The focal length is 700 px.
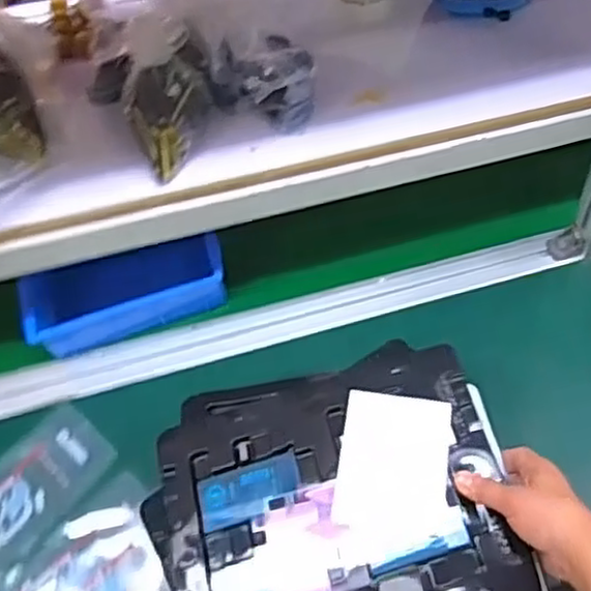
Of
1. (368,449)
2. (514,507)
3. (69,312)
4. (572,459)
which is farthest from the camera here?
(69,312)

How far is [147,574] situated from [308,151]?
0.405m

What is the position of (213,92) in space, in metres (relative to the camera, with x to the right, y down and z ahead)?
(-0.069, -0.176, 0.604)

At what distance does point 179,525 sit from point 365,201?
0.545 metres

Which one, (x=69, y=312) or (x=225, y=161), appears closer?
(x=225, y=161)

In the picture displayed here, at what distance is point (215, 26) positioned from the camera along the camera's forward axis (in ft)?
1.737

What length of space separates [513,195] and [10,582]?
0.725m

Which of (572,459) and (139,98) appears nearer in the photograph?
(139,98)

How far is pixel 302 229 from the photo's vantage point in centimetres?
103.7

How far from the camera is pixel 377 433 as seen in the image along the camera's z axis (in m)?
0.635

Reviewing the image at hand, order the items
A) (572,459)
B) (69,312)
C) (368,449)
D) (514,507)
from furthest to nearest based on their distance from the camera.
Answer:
1. (69,312)
2. (572,459)
3. (368,449)
4. (514,507)

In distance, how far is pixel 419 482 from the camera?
0.617 metres

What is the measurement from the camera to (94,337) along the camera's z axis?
80.1 cm

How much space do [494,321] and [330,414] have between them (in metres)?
0.252

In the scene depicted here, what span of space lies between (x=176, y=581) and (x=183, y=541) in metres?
0.029

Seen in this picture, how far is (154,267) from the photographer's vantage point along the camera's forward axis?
817mm

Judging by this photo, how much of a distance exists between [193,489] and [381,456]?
16.1 cm

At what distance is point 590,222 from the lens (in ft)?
2.387

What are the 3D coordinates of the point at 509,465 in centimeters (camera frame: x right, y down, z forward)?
(19.1, 14.8, 62.6)

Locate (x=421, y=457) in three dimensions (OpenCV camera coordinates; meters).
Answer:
(0.112, 0.138, 0.624)

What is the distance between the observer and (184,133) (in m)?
0.593

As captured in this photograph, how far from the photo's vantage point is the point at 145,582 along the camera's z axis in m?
0.689
